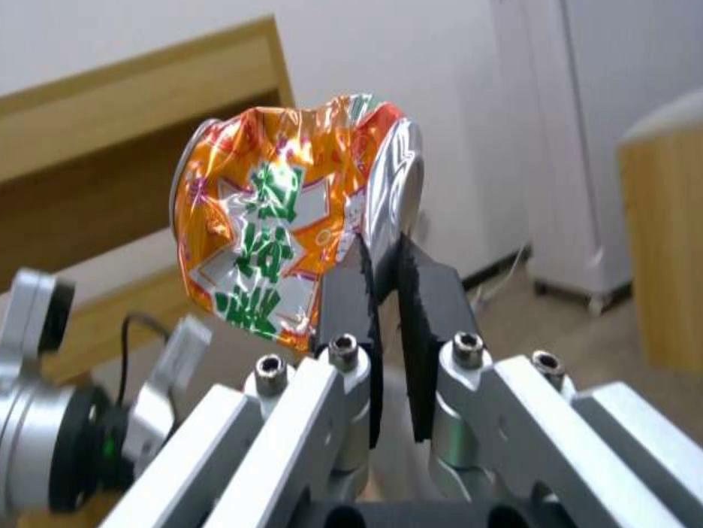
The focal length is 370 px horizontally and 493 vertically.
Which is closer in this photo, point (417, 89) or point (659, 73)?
point (659, 73)

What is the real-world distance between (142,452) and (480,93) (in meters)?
1.68

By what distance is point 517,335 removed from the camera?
1.19 m

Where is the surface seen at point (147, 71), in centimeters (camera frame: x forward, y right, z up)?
(65.5, -37.1, 26.3)

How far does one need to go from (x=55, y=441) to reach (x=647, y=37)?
141.4 cm

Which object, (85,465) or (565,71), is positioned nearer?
(85,465)

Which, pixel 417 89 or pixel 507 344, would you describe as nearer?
pixel 507 344

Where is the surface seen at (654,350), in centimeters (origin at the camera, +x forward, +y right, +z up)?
(84.3, 70.1, -14.9)

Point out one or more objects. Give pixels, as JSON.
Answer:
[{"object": "crushed can", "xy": [289, 226]}]

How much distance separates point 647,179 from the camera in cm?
76.5

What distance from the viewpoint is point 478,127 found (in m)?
1.62

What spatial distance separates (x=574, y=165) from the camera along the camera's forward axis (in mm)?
1058

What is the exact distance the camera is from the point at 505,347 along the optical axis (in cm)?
115.3

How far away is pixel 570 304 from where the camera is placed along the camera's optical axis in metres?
1.23

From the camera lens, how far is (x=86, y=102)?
2.080ft

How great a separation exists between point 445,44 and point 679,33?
0.77 m

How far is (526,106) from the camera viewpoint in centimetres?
117.9

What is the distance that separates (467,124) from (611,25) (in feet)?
2.10
